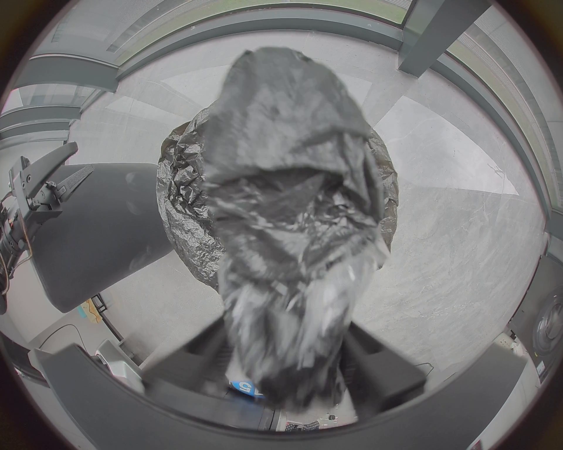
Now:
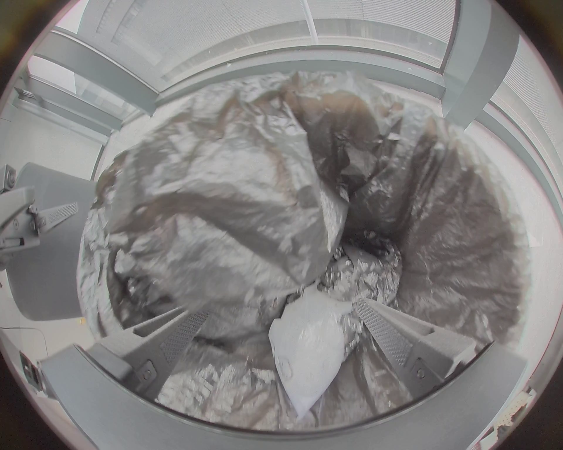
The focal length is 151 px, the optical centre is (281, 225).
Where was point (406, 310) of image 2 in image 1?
[364, 215]
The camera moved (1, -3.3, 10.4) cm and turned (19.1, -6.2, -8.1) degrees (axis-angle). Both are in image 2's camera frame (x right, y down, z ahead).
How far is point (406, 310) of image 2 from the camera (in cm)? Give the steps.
In image 1: (364, 215)
Lens distortion: too large to triangulate
Depth by eye ~ 19.6 cm
